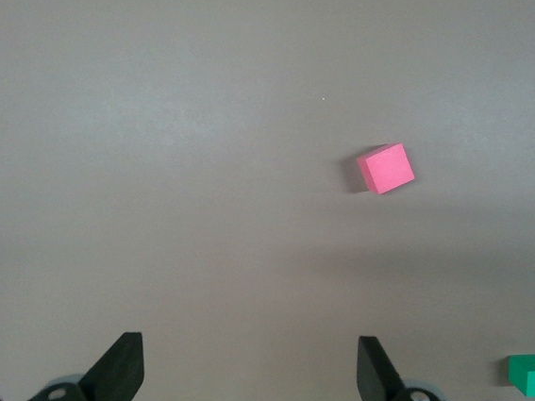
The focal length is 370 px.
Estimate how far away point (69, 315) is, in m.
0.658
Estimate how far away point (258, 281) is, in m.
0.645
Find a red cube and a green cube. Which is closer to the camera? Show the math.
Red cube: at (386, 168), depth ≈ 55.5 cm
Green cube: at (531, 375), depth ≈ 61.9 cm
Comparison: 55.5 < 61.9
Closer: red cube
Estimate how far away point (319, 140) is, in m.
0.602
